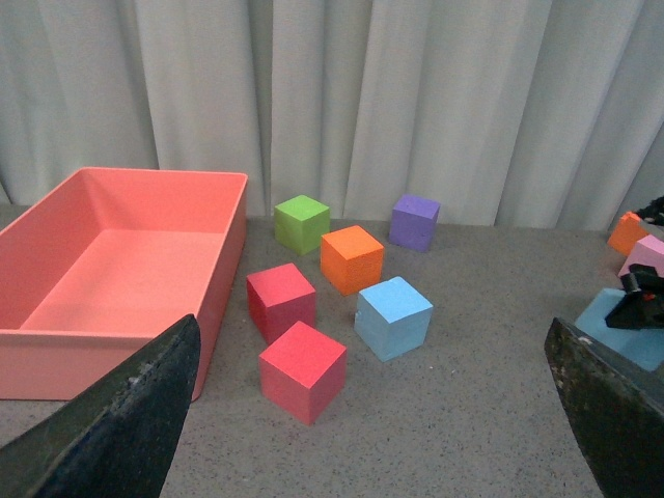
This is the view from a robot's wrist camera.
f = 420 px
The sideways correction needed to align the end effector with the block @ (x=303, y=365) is 3 cm left.
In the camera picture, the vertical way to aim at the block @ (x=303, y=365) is down.
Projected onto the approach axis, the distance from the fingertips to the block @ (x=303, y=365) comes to 19 cm.
